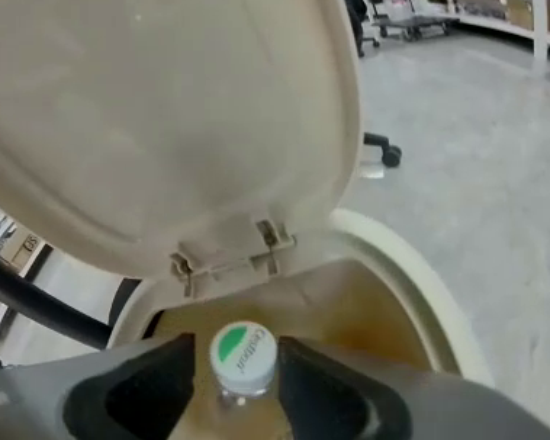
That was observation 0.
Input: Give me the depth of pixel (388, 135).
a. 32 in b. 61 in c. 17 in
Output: a
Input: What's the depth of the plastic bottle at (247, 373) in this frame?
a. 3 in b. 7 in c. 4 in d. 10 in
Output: a
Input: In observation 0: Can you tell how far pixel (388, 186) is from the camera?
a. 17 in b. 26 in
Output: b
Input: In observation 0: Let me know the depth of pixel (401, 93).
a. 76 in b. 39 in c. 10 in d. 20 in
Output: b
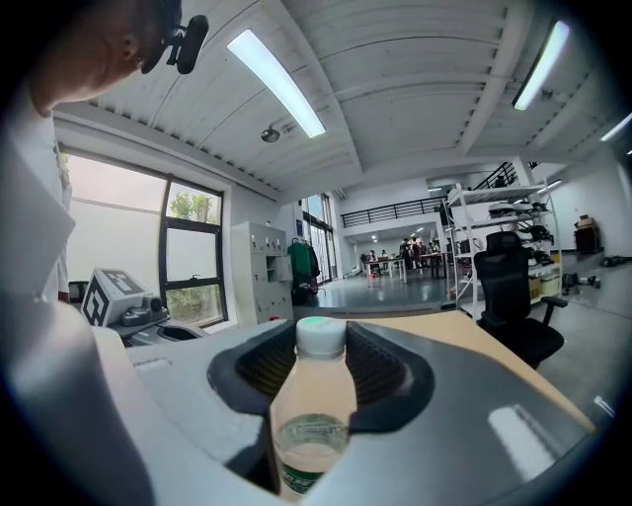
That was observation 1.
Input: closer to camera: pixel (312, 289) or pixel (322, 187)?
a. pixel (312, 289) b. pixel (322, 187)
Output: b
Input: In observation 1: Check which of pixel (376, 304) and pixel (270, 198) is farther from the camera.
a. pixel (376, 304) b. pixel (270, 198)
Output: b
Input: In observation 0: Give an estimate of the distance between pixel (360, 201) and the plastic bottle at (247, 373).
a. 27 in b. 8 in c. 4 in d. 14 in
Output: a
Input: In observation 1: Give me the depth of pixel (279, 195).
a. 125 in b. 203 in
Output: a
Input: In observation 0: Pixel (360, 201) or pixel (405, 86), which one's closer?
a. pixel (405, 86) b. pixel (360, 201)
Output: b
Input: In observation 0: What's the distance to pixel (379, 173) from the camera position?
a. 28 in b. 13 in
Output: a
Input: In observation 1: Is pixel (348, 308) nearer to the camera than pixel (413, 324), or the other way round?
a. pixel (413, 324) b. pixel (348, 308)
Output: a
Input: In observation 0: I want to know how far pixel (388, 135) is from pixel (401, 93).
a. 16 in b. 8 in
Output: a
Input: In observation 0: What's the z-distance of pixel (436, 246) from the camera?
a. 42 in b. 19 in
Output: b
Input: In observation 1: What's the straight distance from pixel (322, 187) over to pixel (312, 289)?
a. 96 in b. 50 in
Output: a
